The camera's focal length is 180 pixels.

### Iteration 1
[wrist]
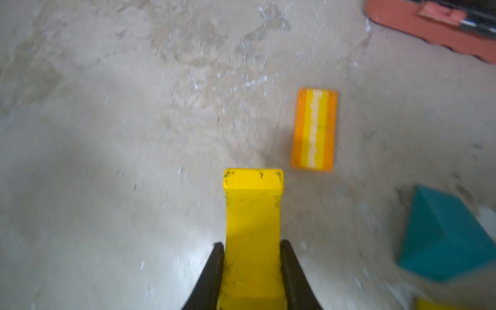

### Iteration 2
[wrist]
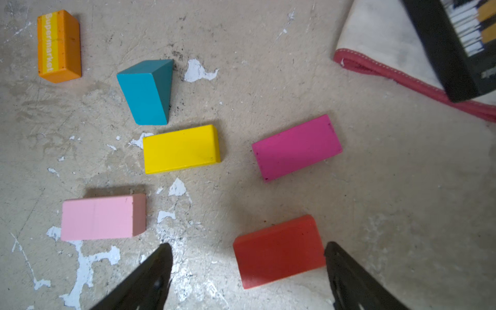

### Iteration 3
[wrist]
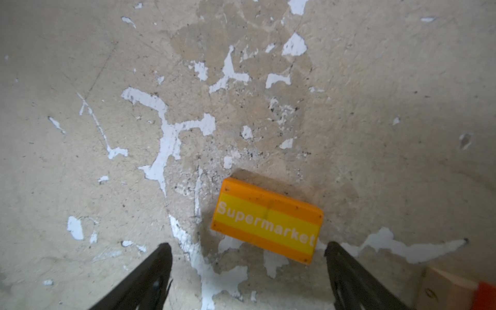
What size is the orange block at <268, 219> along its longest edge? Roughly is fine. approx. 6 cm
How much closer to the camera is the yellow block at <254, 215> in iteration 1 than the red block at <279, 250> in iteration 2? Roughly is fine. 4 cm
